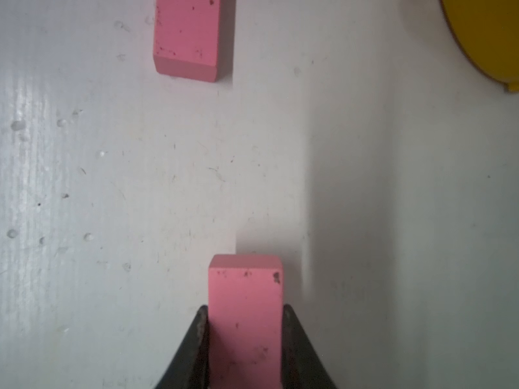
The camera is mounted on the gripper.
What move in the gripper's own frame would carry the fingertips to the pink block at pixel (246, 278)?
Should be 0.000 metres to the left, 0.023 metres up and 0.002 metres back.
